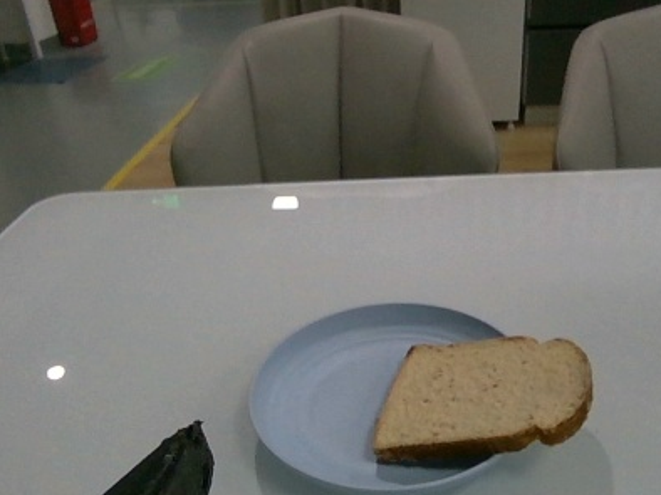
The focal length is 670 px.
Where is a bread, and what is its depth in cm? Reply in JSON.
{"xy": [489, 396], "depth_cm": 43.1}
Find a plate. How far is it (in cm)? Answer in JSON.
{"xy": [321, 388], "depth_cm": 50.1}
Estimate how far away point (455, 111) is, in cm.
95.8
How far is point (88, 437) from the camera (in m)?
0.47
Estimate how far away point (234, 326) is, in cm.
58.7
